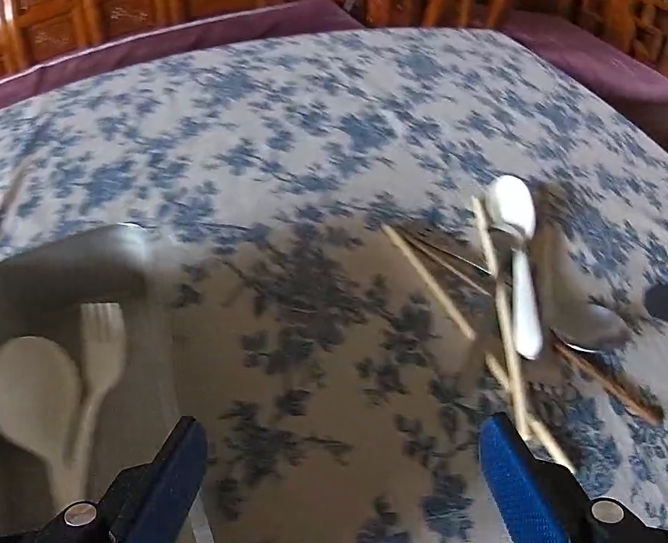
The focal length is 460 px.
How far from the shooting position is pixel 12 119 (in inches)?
17.93

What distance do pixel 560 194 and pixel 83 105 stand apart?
0.511 meters

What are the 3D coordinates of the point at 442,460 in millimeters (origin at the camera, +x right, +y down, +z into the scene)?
(51, 89, 199)

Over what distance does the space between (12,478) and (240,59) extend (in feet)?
1.658

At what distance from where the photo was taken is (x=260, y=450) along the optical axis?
0.201 m

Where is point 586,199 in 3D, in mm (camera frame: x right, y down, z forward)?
(213, -64, 342)

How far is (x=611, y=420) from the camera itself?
20.9cm

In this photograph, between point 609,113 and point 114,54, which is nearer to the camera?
point 609,113

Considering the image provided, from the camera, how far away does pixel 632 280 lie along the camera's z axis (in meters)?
0.281

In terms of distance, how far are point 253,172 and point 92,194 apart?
0.136 m

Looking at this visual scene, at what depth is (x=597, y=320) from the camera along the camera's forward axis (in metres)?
0.256

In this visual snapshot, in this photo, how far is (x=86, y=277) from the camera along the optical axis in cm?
23.8

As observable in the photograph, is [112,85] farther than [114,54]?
No

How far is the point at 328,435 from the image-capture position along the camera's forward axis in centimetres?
20.8

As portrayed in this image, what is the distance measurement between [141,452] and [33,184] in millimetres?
296

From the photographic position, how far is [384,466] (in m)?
0.197

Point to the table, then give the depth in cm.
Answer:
[345, 156], 36.5 cm

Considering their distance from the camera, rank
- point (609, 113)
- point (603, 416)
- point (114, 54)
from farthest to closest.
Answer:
1. point (114, 54)
2. point (609, 113)
3. point (603, 416)
